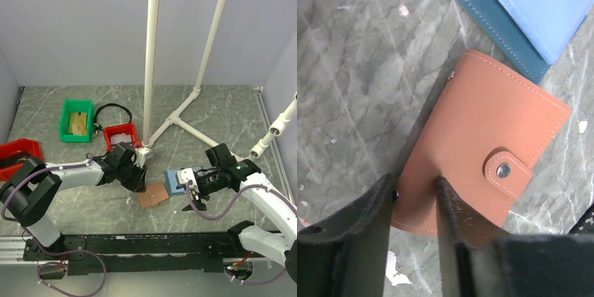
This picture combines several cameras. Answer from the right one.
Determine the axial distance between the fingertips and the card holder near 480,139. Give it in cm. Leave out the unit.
1.9
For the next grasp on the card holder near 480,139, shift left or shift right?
right
